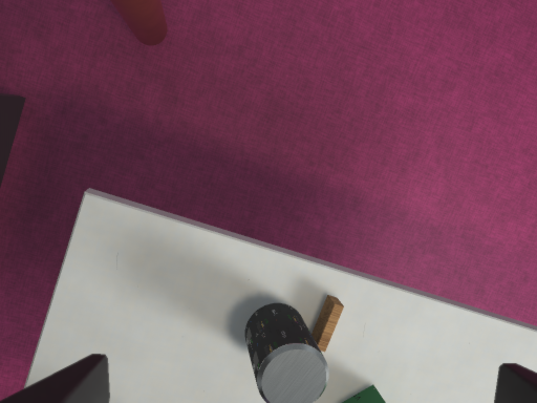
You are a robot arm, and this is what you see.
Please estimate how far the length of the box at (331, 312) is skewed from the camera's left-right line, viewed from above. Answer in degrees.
69
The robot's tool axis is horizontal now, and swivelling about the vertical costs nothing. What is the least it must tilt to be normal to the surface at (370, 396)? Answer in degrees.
0
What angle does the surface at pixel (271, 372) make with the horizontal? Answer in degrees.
1
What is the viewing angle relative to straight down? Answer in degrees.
14
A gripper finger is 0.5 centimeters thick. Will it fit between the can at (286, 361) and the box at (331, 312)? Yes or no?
Yes.
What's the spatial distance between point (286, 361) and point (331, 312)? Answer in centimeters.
10.8
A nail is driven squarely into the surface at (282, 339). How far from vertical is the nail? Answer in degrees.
90
